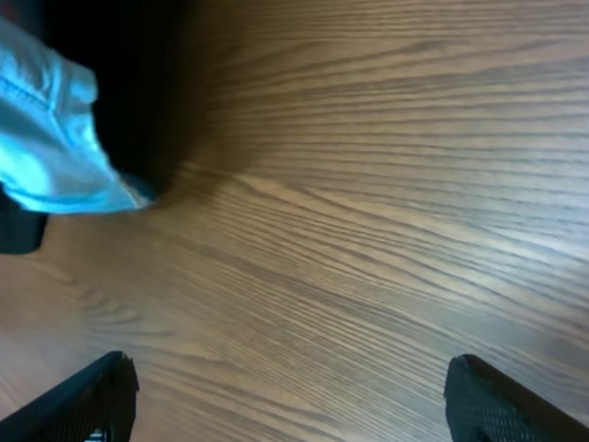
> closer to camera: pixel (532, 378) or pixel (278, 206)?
pixel (532, 378)
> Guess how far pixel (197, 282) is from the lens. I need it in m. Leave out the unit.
0.422
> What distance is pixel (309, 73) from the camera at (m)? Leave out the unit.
0.365
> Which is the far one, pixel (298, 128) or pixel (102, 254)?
pixel (102, 254)
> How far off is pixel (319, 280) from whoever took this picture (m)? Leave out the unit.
0.348
